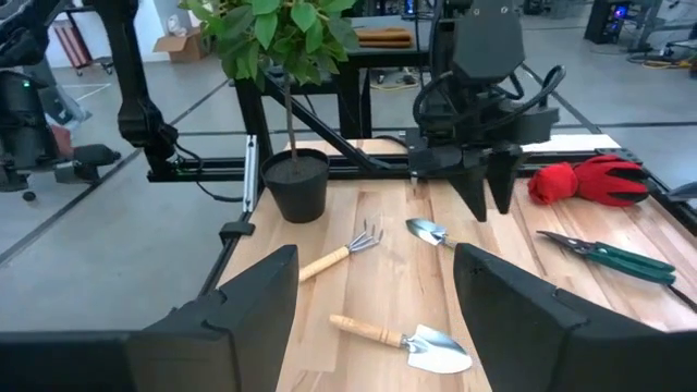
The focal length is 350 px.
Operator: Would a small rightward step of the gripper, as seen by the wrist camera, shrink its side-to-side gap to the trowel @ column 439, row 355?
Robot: Yes
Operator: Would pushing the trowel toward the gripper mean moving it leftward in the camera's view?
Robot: Yes
